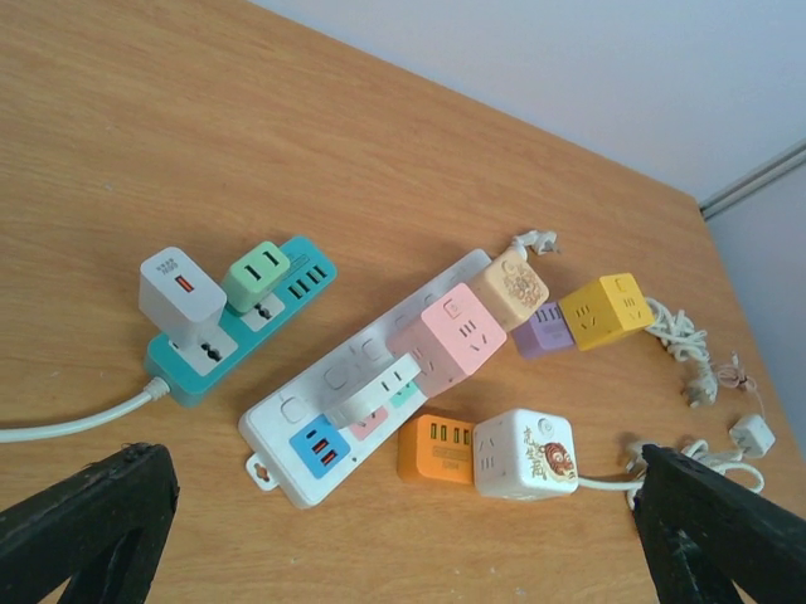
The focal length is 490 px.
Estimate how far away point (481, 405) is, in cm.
46.1
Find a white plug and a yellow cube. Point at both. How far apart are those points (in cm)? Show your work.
White plug: pixel (183, 301), depth ≈ 29.0 cm
Yellow cube: pixel (608, 308), depth ≈ 47.8 cm
Gap across the image ≈ 33.2 cm
Depth gap = 47.8 − 29.0 = 18.8 cm
Total distance = √(gap across the image² + depth gap²) = √(33.2² + 18.8²) = 38.2 cm
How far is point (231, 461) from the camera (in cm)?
33.8
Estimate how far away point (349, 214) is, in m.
0.490
